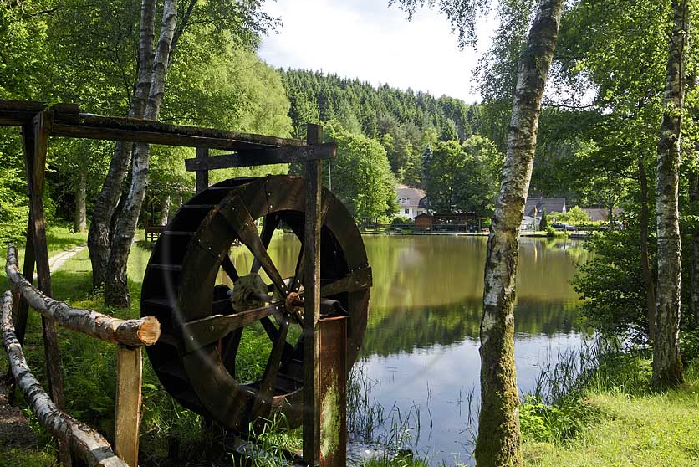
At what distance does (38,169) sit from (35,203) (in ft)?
0.76

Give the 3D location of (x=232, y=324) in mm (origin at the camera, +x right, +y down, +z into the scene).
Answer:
(-1060, 823, 4806)

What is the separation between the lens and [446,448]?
5.86 meters

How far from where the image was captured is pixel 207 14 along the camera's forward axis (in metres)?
11.3

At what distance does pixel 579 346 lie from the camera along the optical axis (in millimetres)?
10242

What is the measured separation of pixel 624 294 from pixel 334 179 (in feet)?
138

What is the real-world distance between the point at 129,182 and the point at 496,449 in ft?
39.9

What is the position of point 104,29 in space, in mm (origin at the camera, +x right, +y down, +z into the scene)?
(-5130, -4249, 11097)

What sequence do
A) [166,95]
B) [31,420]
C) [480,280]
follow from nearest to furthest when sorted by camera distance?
[31,420] < [166,95] < [480,280]

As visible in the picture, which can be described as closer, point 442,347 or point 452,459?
point 452,459

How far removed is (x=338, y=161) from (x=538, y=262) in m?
29.8

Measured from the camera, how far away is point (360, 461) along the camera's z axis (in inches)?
209

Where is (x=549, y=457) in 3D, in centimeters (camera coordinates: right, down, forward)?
(169, 190, 461)

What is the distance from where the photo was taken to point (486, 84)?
15.3 m

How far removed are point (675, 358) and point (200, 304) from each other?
17.9ft

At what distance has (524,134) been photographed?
4.13m

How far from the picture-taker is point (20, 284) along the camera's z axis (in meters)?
3.37

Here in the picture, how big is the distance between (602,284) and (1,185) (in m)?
11.5

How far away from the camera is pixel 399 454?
5.36 meters

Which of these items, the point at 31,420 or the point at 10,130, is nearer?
the point at 31,420

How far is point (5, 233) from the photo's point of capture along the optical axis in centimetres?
1254

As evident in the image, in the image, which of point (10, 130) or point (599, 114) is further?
point (599, 114)

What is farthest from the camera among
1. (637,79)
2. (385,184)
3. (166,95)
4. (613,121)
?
(385,184)
